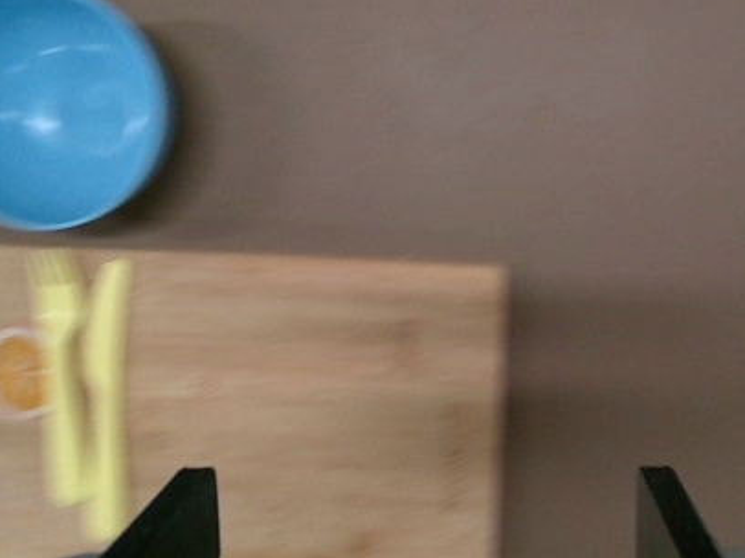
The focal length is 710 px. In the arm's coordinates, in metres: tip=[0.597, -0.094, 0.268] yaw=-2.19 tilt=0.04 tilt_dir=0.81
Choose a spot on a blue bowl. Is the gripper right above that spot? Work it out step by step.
Blue bowl: at (41, 96)
Going straight down, the gripper lands at: (476, 281)
Gap right in the image ≈ -0.262 m
Gap up in the image ≈ 0.116 m
Image right, in the arm's axes = (cos(yaw), sin(yaw)) = (cos(-2.19), sin(-2.19)) = (-0.580, -0.814)
Image up, in the arm's axes = (-sin(yaw), cos(yaw)) = (0.814, -0.580)
Move = gap right · image right + gap up · image up = -0.262 · (-0.580, -0.814) + 0.116 · (0.814, -0.580) = (0.246, 0.146) m
Target = tip + move = (0.597, -0.094) + (0.246, 0.146) = (0.843, 0.052) m
Length of the move = √(0.246² + 0.146²) = 0.286 m
Lined up (within 0.02 m)? 0.286 ≥ 0.02, so no
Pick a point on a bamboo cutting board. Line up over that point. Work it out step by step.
Bamboo cutting board: at (334, 388)
Going straight down, the gripper lands at: (476, 281)
Gap right in the image ≈ -0.086 m
Gap up in the image ≈ -0.064 m
Image right, in the arm's axes = (cos(yaw), sin(yaw)) = (cos(-2.19), sin(-2.19)) = (-0.580, -0.814)
Image up, in the arm's axes = (-sin(yaw), cos(yaw)) = (0.814, -0.580)
Move = gap right · image right + gap up · image up = -0.086 · (-0.580, -0.814) + (-0.064) · (0.814, -0.580) = (-0.002, 0.107) m
Target = tip + move = (0.597, -0.094) + (-0.002, 0.107) = (0.595, 0.013) m
Length of the move = √((-0.002)² + 0.107²) = 0.107 m
Lined up to begin with (within 0.02 m)? 0.107 ≥ 0.02, so no
